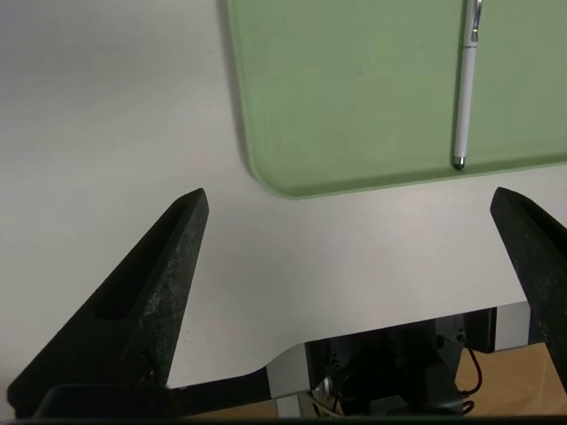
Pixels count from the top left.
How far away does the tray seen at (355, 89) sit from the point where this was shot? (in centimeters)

I'd estimate 27.8 cm.

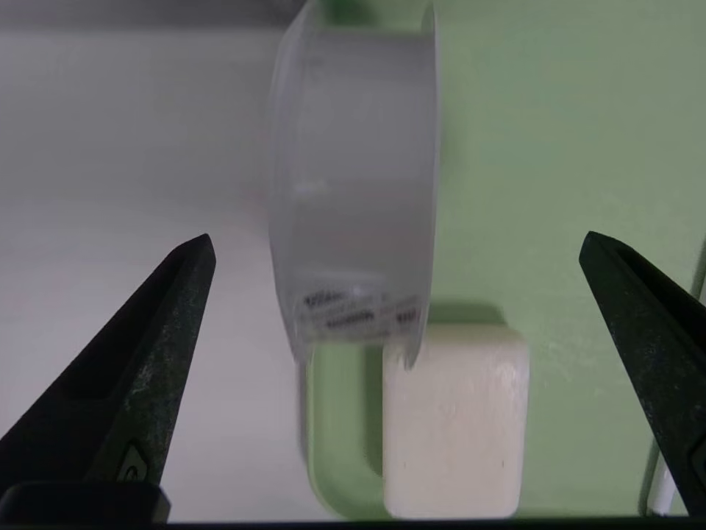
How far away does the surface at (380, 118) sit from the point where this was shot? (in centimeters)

I'd estimate 10.6 cm.

